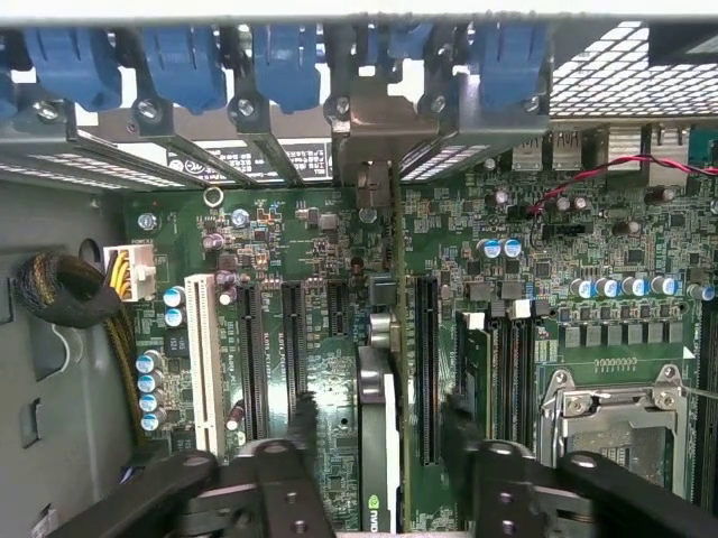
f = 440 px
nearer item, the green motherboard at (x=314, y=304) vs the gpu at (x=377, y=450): the gpu
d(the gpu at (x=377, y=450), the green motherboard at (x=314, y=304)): 8.3cm
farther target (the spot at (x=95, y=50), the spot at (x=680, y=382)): the spot at (x=680, y=382)
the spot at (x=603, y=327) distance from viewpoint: 21.1cm
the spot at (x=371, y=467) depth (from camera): 13.9cm
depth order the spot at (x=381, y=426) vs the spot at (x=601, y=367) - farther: the spot at (x=601, y=367)
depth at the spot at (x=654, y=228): 21.1cm
